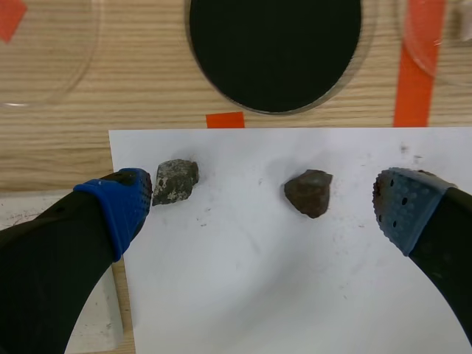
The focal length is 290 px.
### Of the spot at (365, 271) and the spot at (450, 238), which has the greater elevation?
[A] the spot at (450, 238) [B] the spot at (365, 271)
[A] the spot at (450, 238)

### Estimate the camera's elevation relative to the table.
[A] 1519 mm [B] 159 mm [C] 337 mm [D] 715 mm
[B] 159 mm

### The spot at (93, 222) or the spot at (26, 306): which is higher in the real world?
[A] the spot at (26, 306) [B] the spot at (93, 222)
[A] the spot at (26, 306)

